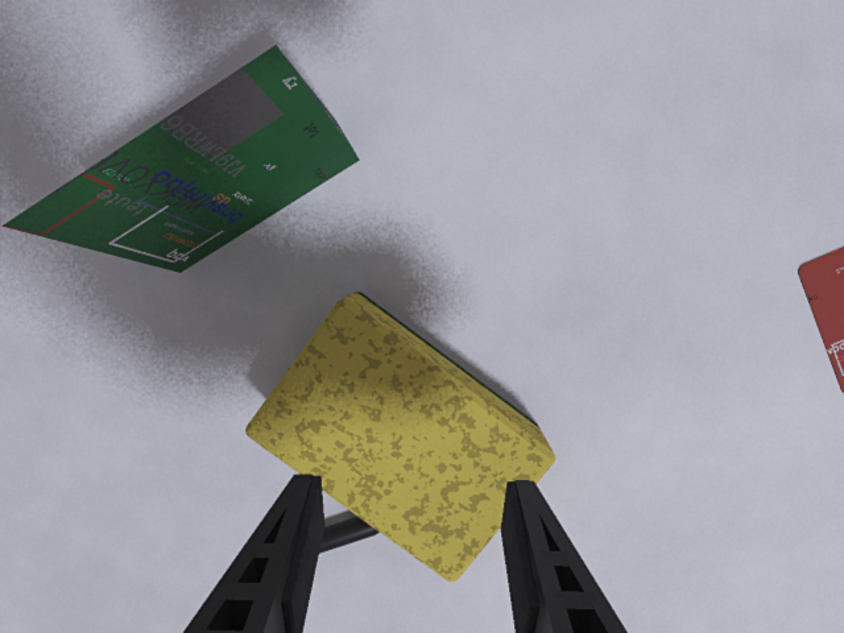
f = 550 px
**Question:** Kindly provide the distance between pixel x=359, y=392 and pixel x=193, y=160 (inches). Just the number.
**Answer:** 3

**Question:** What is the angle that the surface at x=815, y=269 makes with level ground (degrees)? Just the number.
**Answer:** 0

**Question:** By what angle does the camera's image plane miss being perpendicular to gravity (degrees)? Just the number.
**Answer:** 7

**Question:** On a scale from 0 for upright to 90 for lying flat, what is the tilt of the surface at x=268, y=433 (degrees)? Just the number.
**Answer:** 90

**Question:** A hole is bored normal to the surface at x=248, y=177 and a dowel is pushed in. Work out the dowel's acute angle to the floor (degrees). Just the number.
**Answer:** 13

